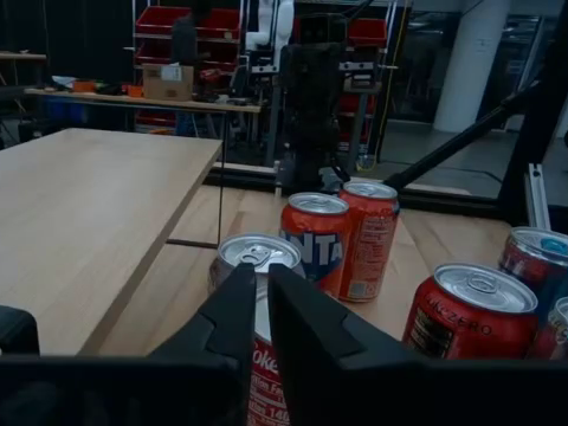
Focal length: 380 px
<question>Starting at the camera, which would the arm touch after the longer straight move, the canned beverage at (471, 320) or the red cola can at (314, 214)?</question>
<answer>the red cola can</answer>
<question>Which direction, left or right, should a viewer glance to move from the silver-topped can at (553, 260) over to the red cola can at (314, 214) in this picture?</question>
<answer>left</answer>
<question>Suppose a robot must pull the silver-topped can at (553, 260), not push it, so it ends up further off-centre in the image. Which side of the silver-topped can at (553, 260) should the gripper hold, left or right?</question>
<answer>right</answer>
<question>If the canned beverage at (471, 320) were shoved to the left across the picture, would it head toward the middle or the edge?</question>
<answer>the middle</answer>
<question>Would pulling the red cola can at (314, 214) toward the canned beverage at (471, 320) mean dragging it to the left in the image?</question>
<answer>no</answer>
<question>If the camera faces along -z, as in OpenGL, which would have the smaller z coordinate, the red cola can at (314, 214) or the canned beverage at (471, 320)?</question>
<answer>the red cola can</answer>
